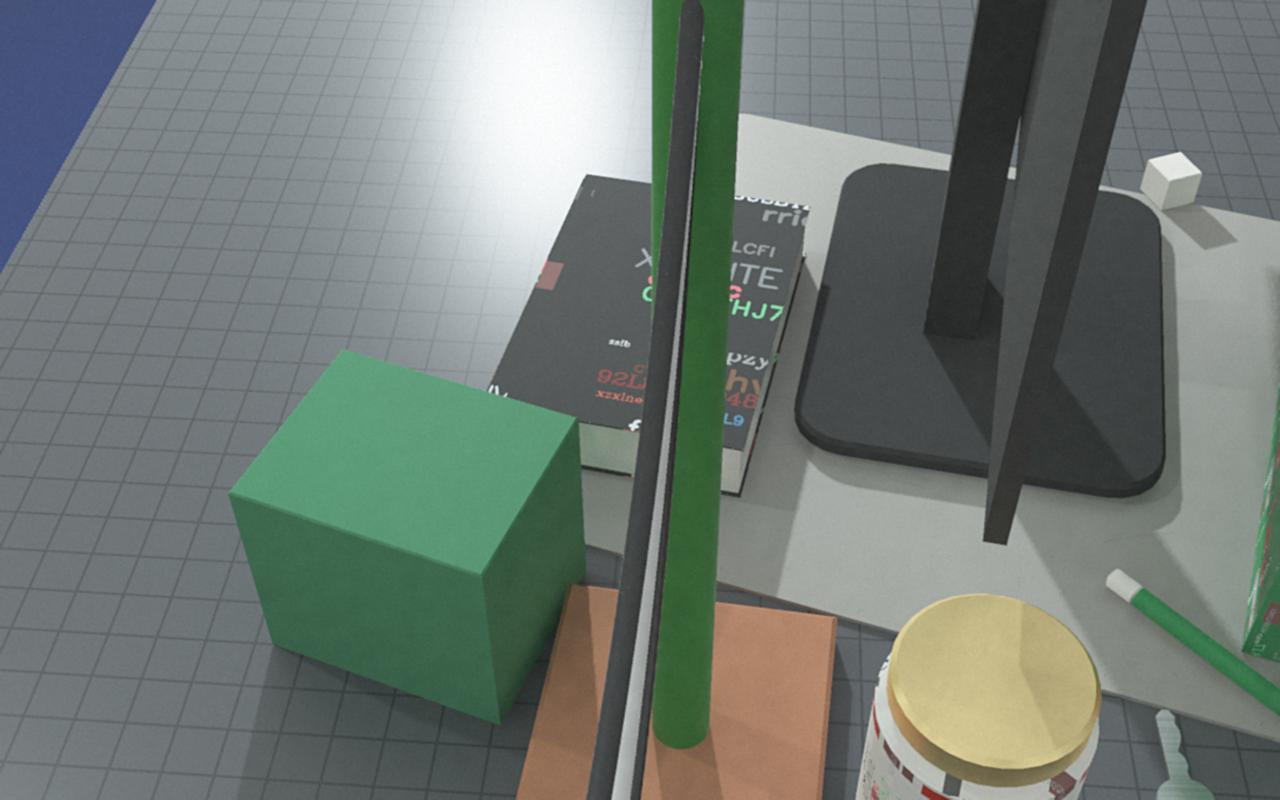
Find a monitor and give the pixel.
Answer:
(943, 345)

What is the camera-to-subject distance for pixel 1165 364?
0.75m

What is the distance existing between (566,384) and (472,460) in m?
0.12

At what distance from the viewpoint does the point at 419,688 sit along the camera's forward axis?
0.61 m

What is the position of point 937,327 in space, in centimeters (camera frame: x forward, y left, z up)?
(74.7, -14.5, 3.5)

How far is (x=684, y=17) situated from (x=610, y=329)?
370 millimetres

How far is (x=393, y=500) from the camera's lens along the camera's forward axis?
1.857 feet

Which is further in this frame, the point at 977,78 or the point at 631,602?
the point at 977,78

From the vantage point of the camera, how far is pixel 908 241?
80.1 centimetres

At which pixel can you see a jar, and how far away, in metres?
(982, 707), 0.480 metres

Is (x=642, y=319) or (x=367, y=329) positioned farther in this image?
(x=367, y=329)

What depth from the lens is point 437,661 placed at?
0.59m

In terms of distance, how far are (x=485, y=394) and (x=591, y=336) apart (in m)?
0.12

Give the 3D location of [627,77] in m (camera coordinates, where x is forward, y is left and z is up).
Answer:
(0.932, 0.008, 0.196)

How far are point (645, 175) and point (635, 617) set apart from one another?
533mm

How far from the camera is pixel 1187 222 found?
2.714 feet

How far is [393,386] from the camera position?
0.61 metres

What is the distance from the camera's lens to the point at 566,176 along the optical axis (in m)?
0.86

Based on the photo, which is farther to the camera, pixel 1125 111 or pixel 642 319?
pixel 1125 111
